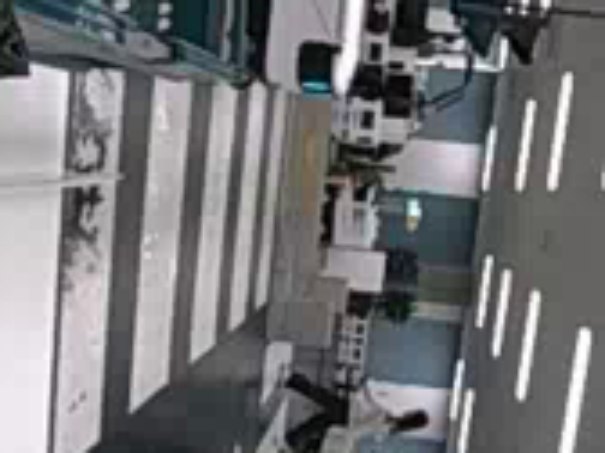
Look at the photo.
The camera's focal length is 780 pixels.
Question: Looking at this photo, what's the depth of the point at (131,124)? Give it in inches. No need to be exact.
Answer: Approximately 116 in

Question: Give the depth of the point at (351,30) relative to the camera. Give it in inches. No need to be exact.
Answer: Approximately 148 in

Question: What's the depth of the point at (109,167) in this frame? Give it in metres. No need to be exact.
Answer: Approximately 2.75 m

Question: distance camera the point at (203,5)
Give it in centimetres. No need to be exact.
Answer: Approximately 49 cm

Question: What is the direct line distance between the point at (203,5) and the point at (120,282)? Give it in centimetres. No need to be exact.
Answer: Approximately 259 cm

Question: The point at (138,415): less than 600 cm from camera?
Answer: Yes

